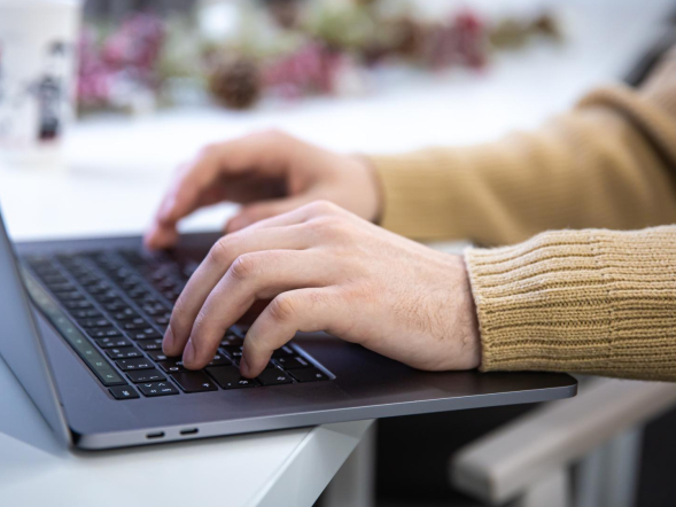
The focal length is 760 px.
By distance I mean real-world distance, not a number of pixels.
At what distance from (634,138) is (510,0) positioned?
1261 mm

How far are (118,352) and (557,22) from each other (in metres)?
1.56

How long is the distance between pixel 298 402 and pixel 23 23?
65 cm

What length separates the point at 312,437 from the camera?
36 centimetres

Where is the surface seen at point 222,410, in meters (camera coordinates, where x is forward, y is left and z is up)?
(0.35, 0.05, -0.07)

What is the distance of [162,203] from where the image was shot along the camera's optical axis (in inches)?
25.8

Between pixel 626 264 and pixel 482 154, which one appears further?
pixel 482 154

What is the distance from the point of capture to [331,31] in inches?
58.1

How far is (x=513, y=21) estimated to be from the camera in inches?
67.4

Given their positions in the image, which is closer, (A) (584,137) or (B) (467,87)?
(A) (584,137)

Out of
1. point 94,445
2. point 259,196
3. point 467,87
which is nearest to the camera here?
point 94,445

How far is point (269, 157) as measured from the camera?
70 centimetres

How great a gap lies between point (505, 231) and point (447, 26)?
84cm

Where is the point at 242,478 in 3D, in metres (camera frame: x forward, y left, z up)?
(0.32, 0.04, -0.10)

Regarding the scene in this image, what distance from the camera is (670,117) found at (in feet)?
2.87

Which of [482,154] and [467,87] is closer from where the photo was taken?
[482,154]

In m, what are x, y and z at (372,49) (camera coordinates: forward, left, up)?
(1.48, -0.07, 0.40)

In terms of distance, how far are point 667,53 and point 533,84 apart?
1.51ft

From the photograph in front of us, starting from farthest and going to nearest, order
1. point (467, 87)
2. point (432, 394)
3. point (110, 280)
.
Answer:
point (467, 87), point (110, 280), point (432, 394)

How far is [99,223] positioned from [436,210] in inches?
13.5

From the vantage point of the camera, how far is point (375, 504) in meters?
1.37

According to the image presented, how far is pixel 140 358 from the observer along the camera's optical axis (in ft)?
1.36

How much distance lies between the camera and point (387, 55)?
1504 millimetres
